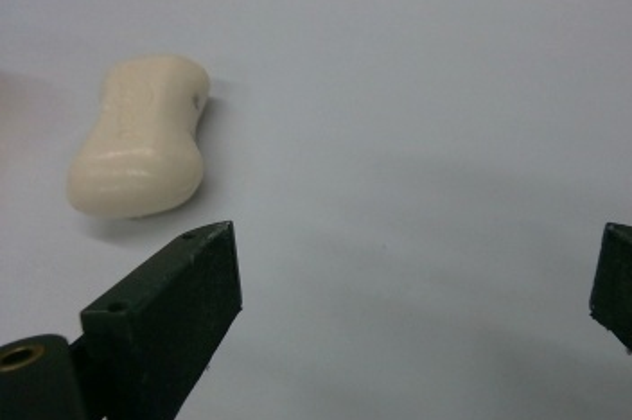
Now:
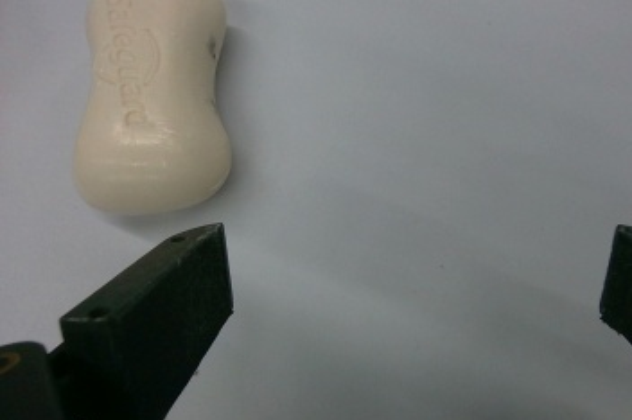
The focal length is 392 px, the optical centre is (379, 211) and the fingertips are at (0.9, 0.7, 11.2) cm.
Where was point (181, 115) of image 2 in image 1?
[164, 134]
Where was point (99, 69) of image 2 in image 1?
[104, 107]
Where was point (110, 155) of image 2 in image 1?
[101, 161]
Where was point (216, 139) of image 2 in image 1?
[191, 153]
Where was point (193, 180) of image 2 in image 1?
[168, 180]
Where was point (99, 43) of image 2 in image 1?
[108, 93]
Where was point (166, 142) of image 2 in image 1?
[148, 151]
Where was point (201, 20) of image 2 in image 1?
[189, 80]
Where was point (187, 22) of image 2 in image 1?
[177, 79]
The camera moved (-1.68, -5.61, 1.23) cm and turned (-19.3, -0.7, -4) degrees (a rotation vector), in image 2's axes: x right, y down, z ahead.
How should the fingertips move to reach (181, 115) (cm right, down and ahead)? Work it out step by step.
In image 1: (164, 134)
Lens distortion: small
Without the rotation = (164, 134) rotated by (19.3, 0.7, 4) degrees = (151, -36)
Parallax in y = -36 − 115 = -151 px
Pixels from centre = -36 − 211 = -247 px
Depth = (focal length × move down − pixels from centre × move ahead) / parallax = (392 × (-5.61) − (-247) × 1.23) / (-151) = (-2199.12 − (-303.81)) / (-151) = -1895.31 / (-151) = 12.6 cm
Right of the camera = (x − centre x) × depth / focal length = (181 − 379) × 12.6 / 392 = -6.4 cm
Down from the camera = (y − centre y) × depth / focal length = (115 − 211) × 12.6 / 392 = -3.1 cm
Offset = (right, down, depth) − fingertips = (-6.4, -3.1, 12.6) − (0.9, 0.7, 11.2) = (-7.3, -3.8, 1.4) cm
Between the fingers? no
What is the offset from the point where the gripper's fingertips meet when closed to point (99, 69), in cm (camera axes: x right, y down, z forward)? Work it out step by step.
In image 1: (104, 107)
Lens distortion: small
Without the rotation = (104, 107) rotated by (19.3, 0.7, 4) degrees = (78, -77)
Parallax in y = -77 − 69 = -146 px
Pixels from centre = -77 − 211 = -288 px
Depth = (focal length × move down − pixels from centre × move ahead) / parallax = (392 × (-5.61) − (-288) × 1.23) / (-146) = (-2199.12 − (-354.24)) / (-146) = -1844.88 / (-146) = 12.6 cm
Right of the camera ≈ -9.1 cm
Down from the camera ≈ -4.7 cm
Offset = (right, down, depth) − fingertips = (-9.1, -4.7, 12.6) − (0.9, 0.7, 11.2) = (-10.0, -5.4, 1.4) cm
Between the fingers? no
